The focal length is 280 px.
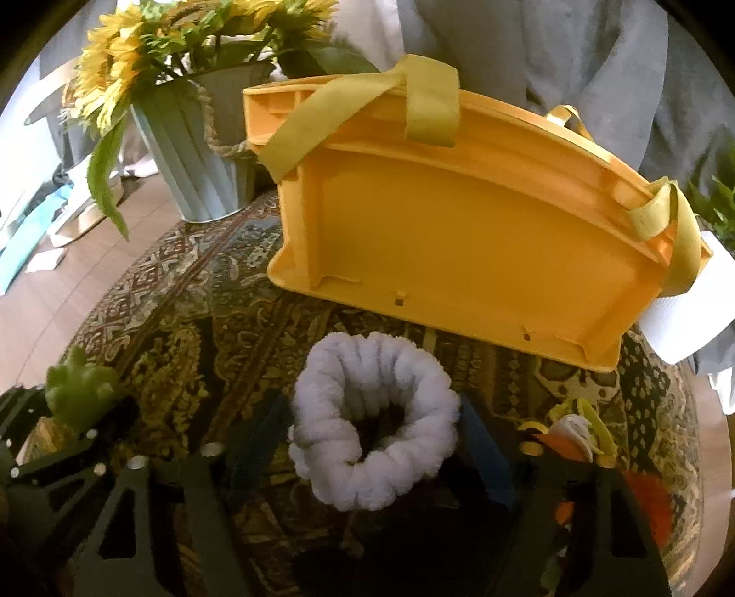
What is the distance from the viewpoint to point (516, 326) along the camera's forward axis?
180mm

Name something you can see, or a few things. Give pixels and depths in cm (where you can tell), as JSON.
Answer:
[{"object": "white fluffy ring", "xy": [372, 423]}, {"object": "orange crate", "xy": [460, 221], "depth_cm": 13.4}]

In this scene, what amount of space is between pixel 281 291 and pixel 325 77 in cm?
17.1

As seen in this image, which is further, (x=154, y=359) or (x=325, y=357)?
(x=154, y=359)

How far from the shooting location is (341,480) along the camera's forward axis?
85mm

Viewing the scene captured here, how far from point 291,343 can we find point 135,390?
121mm

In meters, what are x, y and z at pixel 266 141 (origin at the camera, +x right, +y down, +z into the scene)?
(-0.052, -0.085, 0.113)

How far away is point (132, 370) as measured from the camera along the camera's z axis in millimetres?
146

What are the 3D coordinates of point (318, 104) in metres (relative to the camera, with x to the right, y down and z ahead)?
(-0.022, -0.086, 0.090)

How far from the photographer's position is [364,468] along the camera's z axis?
3.50 inches

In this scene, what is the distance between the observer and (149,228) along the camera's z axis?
25.7cm

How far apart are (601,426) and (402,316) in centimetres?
15.5

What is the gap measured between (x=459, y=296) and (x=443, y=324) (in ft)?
0.07

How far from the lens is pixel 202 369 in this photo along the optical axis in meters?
0.16

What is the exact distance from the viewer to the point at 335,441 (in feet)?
0.32

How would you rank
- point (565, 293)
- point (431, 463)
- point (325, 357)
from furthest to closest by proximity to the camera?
point (565, 293)
point (325, 357)
point (431, 463)

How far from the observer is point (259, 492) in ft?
0.39

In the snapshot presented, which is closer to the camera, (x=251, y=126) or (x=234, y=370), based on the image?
(x=251, y=126)
